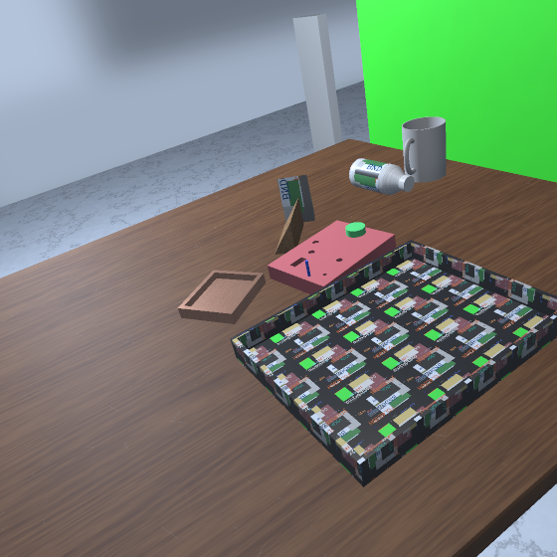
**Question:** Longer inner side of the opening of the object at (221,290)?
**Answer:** roughly 9.2 cm

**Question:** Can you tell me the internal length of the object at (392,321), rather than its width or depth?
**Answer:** roughly 30.3 cm

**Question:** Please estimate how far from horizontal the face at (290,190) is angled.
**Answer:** roughly 90°

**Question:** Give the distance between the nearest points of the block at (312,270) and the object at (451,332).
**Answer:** roughly 1.1 cm

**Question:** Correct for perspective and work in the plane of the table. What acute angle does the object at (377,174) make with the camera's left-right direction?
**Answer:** roughly 54°

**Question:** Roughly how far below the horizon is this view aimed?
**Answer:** roughly 31°

